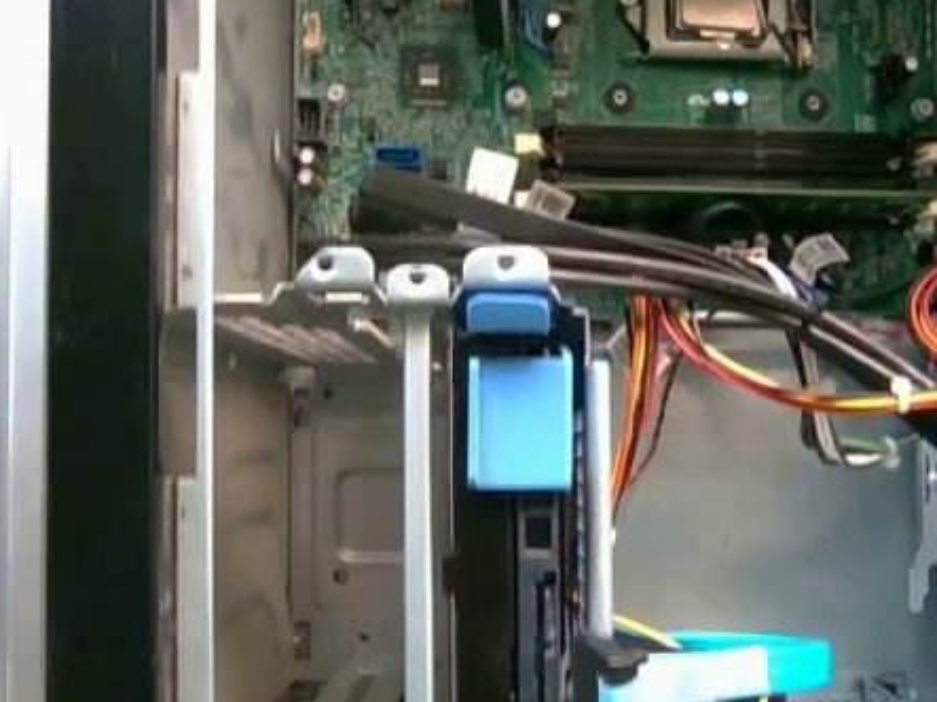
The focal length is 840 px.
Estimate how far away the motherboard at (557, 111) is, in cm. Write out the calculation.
Actual size ≈ 24.0 cm
Edges: (297, 111), (935, 111)
Size in the image = 935 − 297 = 638 px
Distance = focal length × actual size / size in the image = 840 × 24.0 / 638 = 31.6 cm
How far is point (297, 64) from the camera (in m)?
0.305
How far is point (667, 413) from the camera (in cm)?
33.1
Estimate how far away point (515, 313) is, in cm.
16.5
